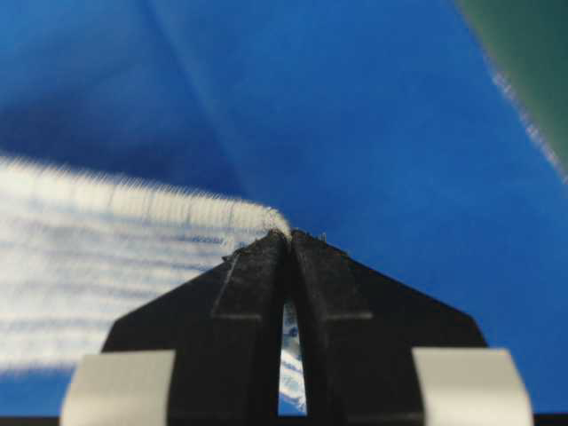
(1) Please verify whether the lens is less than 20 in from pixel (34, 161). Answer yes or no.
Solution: Yes.
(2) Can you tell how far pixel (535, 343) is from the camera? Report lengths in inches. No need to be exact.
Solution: 12 in.
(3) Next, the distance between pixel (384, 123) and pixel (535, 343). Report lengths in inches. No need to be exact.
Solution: 6 in.
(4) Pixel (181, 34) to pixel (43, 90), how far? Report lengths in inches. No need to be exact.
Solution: 3 in.
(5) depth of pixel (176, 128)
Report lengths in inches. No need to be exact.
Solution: 13 in.
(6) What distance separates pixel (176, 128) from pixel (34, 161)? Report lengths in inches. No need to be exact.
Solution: 3 in.
